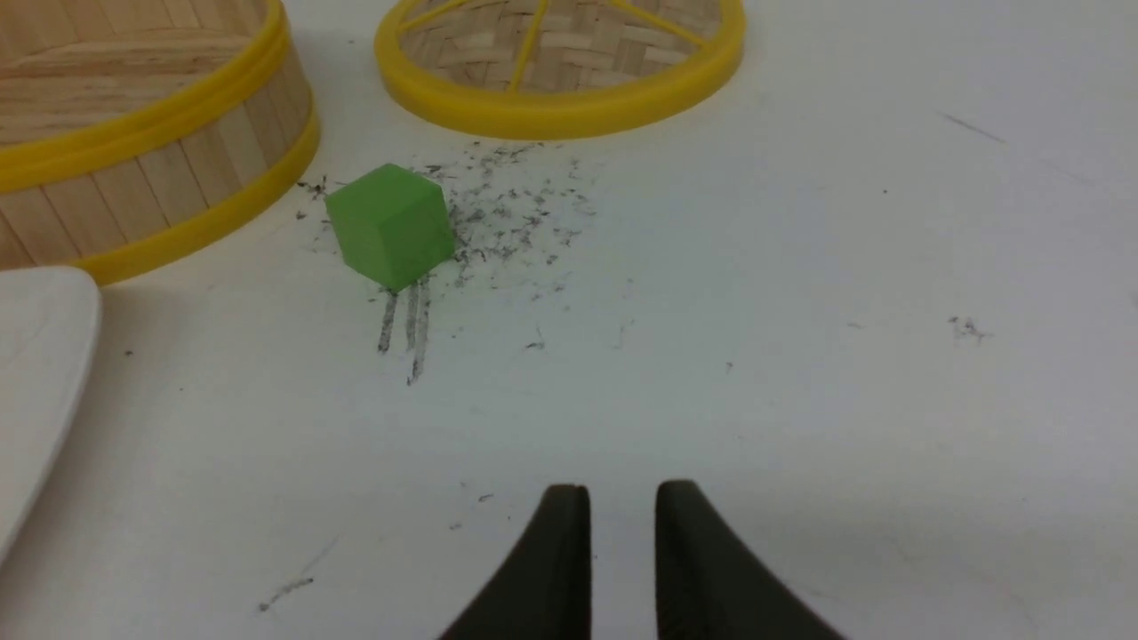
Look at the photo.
1. Horizontal direction for moving the white plate @ (49, 296) to the green cube @ (388, 219)? (left/right)
Right.
2. Is the width of the green cube @ (388, 219) shorter than 3cm? Yes or no?
No.
3. What horizontal direction, left or right, takes the green cube @ (388, 219) to the woven lid in this picture?
Right.
4. How must the steamer basket @ (160, 130) translate in the camera frame (left/right, up/down, forward/back) to arrive where the green cube @ (388, 219) is?
Right by 9.6cm; down by 3.8cm; back by 1.3cm.
5. To be placed on the woven lid, does the green cube @ (388, 219) have to go down or up in the frame?
Up.
